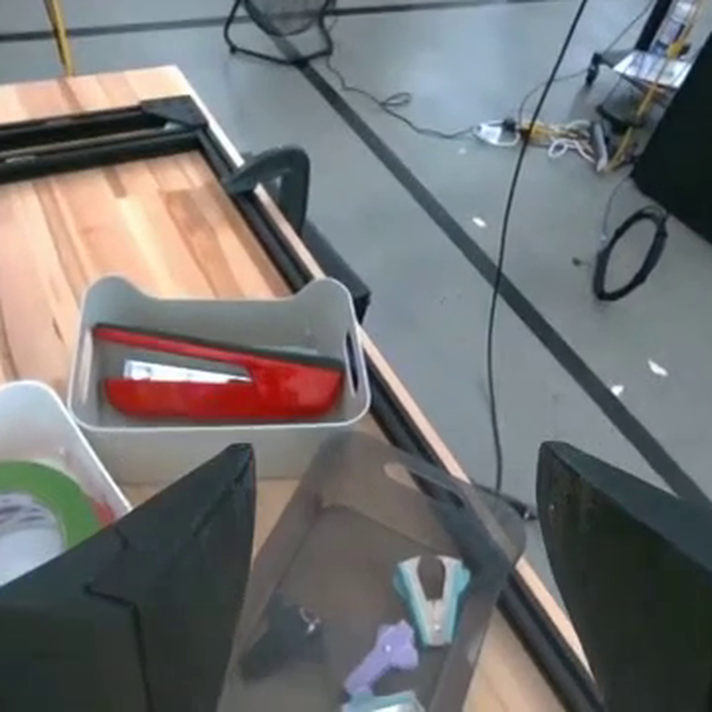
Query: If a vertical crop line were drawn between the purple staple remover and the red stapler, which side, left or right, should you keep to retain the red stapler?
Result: left
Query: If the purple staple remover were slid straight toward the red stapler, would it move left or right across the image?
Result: left
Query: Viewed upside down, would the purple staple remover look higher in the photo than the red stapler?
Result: yes
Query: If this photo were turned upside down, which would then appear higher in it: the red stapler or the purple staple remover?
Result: the purple staple remover
